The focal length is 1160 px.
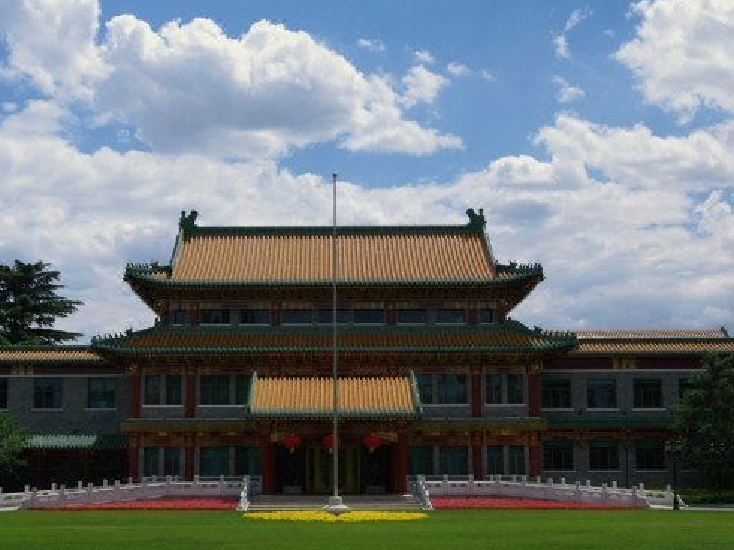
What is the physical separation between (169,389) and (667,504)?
80.8 feet

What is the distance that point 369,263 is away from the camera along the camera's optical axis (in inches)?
2444

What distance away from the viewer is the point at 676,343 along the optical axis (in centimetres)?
6243

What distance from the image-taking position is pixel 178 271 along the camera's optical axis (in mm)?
60966

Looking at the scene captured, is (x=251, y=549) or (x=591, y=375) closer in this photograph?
(x=251, y=549)

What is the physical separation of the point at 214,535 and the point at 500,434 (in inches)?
1220

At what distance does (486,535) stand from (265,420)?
1017 inches

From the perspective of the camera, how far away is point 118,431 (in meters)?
60.1

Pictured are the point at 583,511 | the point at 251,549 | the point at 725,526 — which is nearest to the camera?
the point at 251,549

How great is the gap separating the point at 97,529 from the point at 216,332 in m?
28.3

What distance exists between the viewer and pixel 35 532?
30.2 meters

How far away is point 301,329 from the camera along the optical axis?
5967 centimetres

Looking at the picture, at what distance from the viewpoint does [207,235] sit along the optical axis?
212 feet

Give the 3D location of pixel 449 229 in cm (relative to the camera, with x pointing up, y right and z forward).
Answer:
(255, 459, 6497)

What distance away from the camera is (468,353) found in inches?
2273

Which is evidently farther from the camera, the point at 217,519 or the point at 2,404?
the point at 2,404

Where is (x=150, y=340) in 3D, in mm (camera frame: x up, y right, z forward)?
(-3303, -10999, 58404)

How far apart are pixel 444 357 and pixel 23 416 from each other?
22364 millimetres

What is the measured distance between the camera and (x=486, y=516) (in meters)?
40.1

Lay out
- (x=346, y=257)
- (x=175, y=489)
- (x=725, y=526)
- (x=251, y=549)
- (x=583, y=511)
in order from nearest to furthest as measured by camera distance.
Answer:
(x=251, y=549) < (x=725, y=526) < (x=583, y=511) < (x=175, y=489) < (x=346, y=257)

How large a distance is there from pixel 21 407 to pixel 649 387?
3326cm

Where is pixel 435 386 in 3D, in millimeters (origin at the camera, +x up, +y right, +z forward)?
(-5642, 3474, 58857)

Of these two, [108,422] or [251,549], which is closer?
[251,549]
